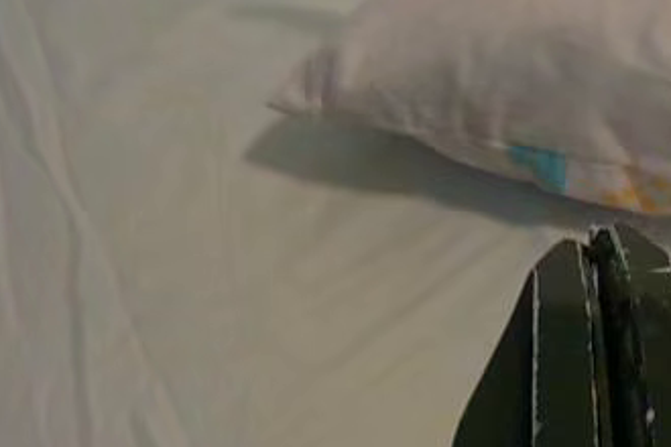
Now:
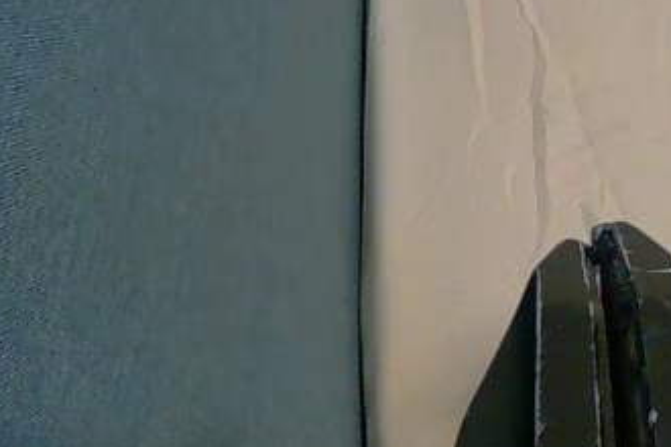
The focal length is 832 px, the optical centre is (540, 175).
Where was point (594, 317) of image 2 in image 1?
on the gripper
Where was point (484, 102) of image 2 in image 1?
[9, 312]
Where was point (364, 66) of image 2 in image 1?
out of view
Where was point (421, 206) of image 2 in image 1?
out of view
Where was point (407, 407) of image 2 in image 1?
out of view
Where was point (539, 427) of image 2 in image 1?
on the gripper
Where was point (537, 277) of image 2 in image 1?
on the gripper
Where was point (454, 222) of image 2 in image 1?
out of view
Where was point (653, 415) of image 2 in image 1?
on the gripper
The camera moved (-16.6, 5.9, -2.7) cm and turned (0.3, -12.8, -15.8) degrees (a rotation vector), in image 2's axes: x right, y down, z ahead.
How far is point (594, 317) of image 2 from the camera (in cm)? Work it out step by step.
Match in image 1: it moves with the camera, so can't triangulate
Depth by eye ≈ 8.5 cm
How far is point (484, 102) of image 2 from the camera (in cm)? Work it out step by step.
Match in image 1: (9, 312)
Lens distortion: small
Corrected for the turn = (9, 312) rotated by (-0.3, 12.8, 15.8) degrees = (224, 191)
Disparity in x = 224 - 484 = -260 px
Pixels from centre = 224 - 540 = -316 px
Depth = (focal length * move right - pixels from centre * move ahead) / disparity = (832 * (-16.6) - (-316) * (-2.7)) / (-260) = (-13811.2 - 853.2) / (-260) = -14664.4 / (-260) = 56.4 cm
